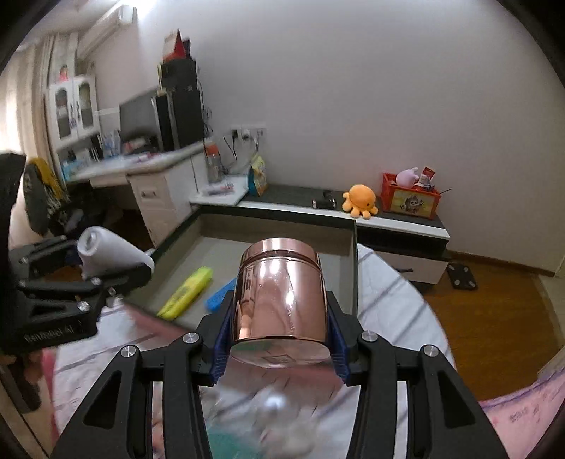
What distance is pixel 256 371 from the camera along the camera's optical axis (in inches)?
7.88

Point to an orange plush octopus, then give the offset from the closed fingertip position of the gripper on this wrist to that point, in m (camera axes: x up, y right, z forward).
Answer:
[360, 201], offset (0.239, 0.409, 0.897)

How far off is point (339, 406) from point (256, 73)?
1.445 metres

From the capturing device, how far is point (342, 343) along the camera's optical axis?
0.073 m

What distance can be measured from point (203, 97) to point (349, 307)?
1496mm

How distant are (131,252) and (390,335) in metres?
0.279

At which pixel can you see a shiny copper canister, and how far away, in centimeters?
(278,300), 8.9 centimeters

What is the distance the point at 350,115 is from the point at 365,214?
0.577m

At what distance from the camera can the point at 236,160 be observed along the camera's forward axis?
1368mm

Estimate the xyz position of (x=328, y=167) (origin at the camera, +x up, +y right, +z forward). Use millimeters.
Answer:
(453, 310, 1258)

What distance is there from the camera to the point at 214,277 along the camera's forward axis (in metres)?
0.313

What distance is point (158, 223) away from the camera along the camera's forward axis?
1.156 meters

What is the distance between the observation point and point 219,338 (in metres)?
0.076

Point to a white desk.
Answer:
[155,184]

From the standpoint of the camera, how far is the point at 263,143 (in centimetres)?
127.2

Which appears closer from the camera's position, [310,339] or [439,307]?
[310,339]

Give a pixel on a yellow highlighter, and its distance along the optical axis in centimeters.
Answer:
(186,291), 26.8 centimeters

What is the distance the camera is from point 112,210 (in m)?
1.893

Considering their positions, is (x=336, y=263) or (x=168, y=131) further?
(x=168, y=131)

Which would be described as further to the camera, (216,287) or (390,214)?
(390,214)

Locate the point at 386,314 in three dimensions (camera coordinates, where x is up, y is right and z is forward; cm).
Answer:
(-9.3, 14.0, 24.7)

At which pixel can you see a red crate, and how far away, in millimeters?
(411, 196), 999 millimeters

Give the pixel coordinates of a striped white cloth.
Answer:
[388, 289]
